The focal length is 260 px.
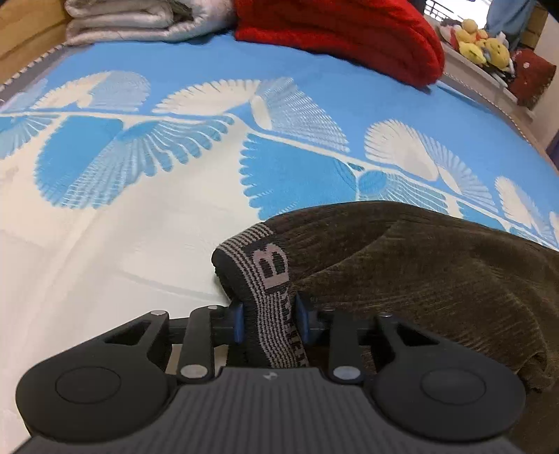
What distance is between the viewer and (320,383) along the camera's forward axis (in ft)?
0.18

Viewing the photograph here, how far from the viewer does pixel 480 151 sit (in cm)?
46.0

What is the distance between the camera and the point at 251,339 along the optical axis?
0.447ft

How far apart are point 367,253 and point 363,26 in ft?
2.04

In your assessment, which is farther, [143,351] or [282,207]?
[282,207]

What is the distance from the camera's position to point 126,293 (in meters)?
0.17

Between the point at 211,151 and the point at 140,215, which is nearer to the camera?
the point at 140,215

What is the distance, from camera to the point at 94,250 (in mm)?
186

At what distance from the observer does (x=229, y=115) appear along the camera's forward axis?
12.64 inches

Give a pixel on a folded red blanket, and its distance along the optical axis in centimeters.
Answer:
(349, 38), 51.2 centimeters

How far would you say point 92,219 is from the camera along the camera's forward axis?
0.661 ft

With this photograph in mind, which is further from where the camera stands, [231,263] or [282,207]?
[282,207]

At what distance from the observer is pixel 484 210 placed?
32.9cm

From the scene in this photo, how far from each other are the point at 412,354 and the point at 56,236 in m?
0.28

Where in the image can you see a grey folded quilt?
[133,21]

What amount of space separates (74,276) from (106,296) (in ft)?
0.13

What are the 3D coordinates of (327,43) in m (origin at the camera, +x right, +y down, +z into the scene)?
(0.140, -0.492, 0.534)

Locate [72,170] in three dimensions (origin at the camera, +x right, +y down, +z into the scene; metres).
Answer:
(-0.234, -0.072, 0.228)

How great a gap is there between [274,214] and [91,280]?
175mm
